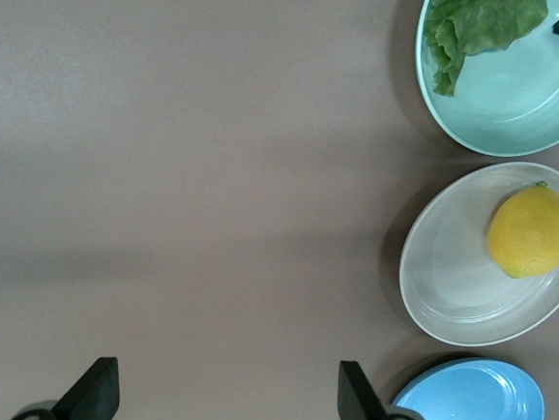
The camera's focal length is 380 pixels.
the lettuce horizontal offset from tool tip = Right by 7.2 inches.
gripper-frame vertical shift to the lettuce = Up by 8.7 inches.
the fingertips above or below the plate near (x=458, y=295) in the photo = Below.
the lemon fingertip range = 12.1 inches.
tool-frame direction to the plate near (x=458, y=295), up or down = Down.
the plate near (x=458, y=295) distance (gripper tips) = 13.2 inches.
